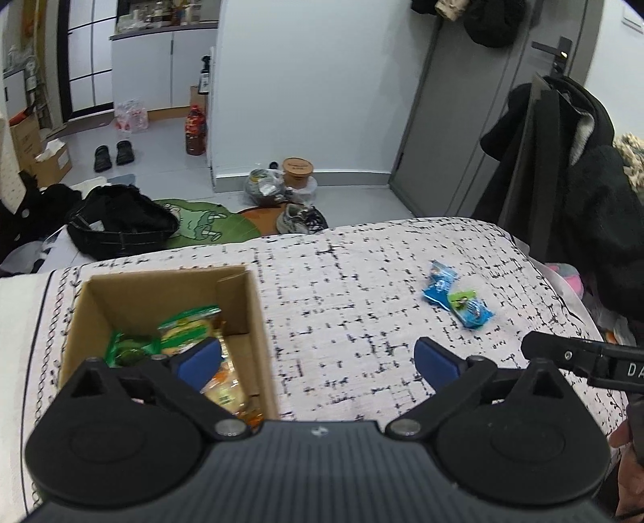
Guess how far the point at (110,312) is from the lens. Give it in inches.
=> Approx. 9.0 in
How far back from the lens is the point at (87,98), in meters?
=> Approx. 1.797 m
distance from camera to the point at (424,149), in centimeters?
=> Approx. 128.9 cm
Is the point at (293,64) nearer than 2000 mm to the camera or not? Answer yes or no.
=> Yes
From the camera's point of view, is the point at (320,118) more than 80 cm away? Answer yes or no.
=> Yes
